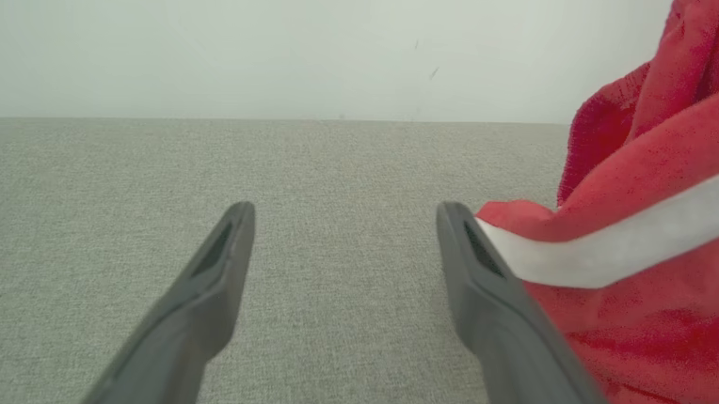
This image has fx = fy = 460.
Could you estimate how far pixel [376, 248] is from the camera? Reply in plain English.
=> Somewhere near 27.6cm.
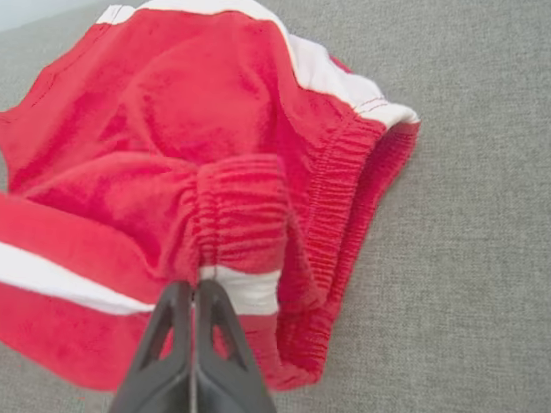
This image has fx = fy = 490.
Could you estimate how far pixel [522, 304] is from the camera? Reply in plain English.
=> Somewhere near 17.3cm.
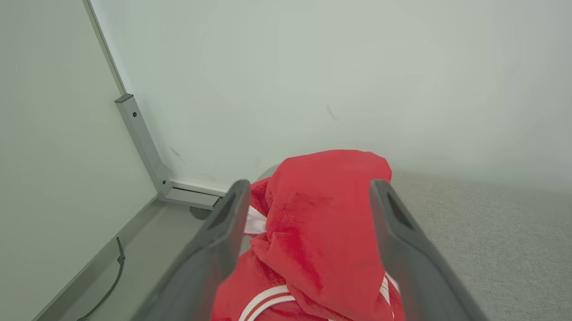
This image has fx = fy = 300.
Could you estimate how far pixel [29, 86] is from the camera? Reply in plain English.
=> Somewhere near 55.5cm.
